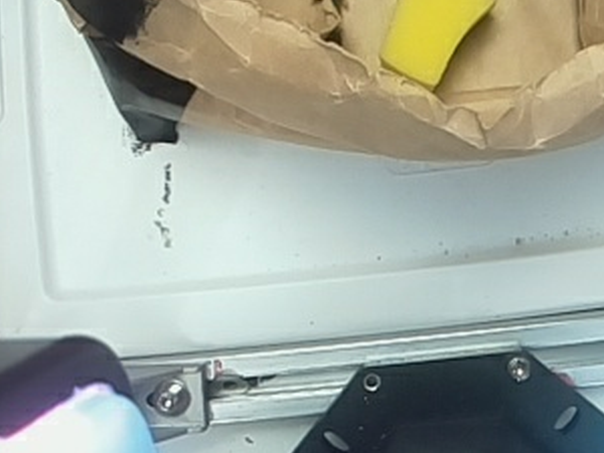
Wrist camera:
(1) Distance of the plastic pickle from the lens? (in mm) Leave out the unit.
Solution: not found
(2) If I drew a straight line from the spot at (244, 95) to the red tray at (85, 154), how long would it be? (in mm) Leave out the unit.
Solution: not in this picture
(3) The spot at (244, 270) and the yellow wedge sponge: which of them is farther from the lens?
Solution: spot at (244, 270)
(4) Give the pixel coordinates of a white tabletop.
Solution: (458, 236)
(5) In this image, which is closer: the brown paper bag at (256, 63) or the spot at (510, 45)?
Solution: brown paper bag at (256, 63)
